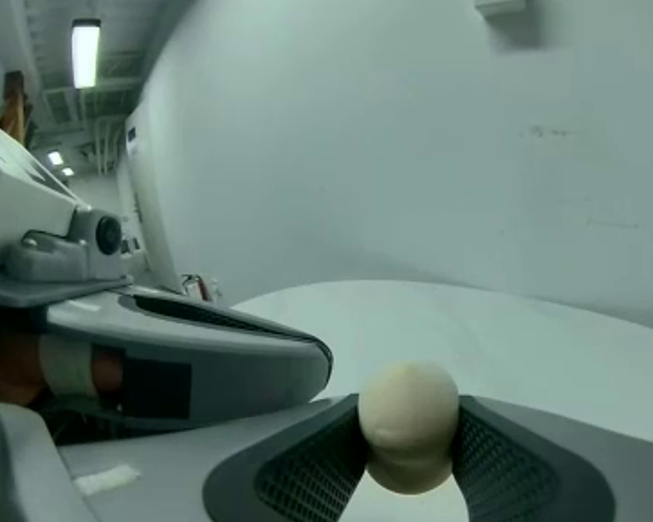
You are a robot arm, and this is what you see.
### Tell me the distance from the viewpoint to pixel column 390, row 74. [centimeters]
I'd say 51.5 cm.

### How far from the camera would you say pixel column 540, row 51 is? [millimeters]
It's about 288 mm away.

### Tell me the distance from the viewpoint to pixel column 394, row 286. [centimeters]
56.3 cm.

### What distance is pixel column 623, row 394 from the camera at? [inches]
Approximately 6.4 in.

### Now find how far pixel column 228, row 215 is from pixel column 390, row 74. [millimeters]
Roughly 1012 mm.

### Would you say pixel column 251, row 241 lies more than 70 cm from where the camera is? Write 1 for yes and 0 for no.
1

